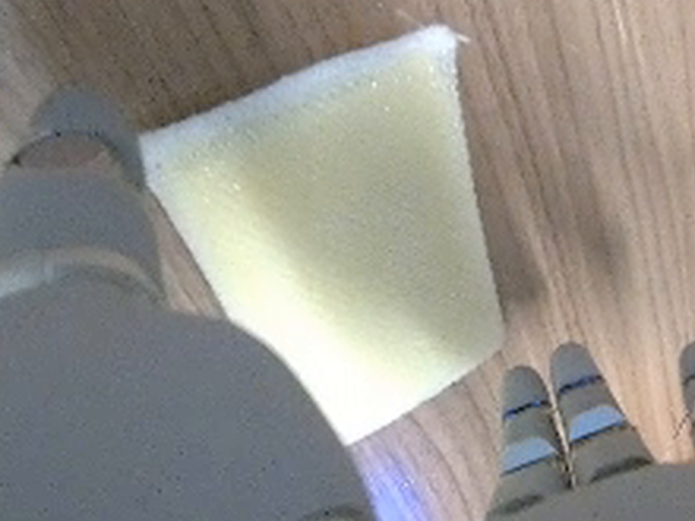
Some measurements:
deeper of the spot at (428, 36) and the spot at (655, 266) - The spot at (655, 266).
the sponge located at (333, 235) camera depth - 7.7 inches.
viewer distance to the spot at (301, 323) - 8.2 inches.
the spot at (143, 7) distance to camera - 6.6 inches.
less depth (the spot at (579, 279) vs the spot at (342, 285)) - The spot at (342, 285).
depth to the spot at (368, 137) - 7.2 inches.
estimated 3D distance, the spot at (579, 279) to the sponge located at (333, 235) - 4.0 inches.
